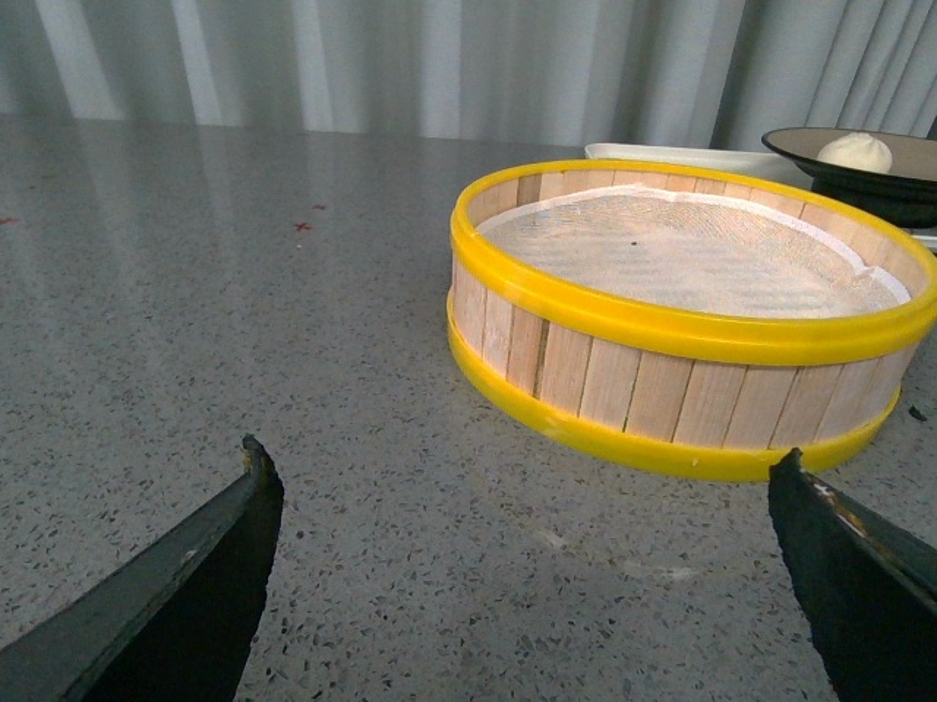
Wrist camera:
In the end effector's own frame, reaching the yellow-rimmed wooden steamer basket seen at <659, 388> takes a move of 58 mm to the right, 41 mm down and 93 mm forward.
